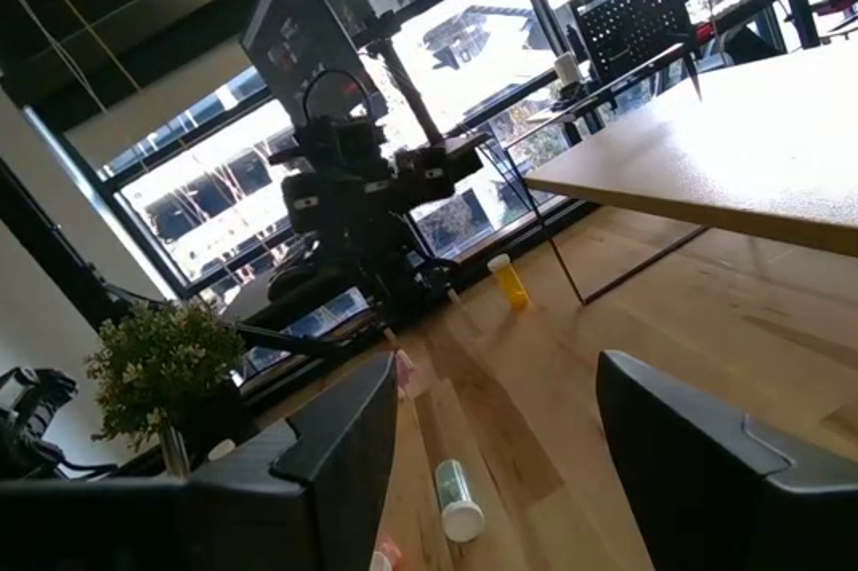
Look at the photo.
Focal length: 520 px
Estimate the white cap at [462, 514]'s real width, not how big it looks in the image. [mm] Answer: Just about 26 millimeters.
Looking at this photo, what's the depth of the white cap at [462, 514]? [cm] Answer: Around 33.3 centimeters.
